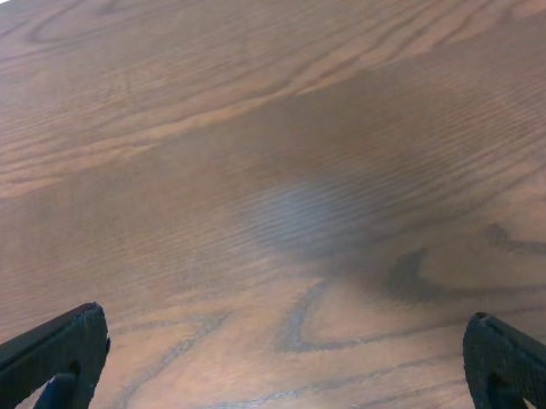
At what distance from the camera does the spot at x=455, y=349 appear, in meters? Somewhere near 0.246 m.
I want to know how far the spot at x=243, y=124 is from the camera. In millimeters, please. Its depth is about 359 mm.
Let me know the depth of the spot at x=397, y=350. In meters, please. The camera is 0.252 m from the spot at x=397, y=350.
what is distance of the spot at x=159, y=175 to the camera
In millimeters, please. Depth: 353 mm.
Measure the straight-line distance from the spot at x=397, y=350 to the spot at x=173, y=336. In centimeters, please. approx 16.7 cm
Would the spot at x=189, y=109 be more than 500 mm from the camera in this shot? No
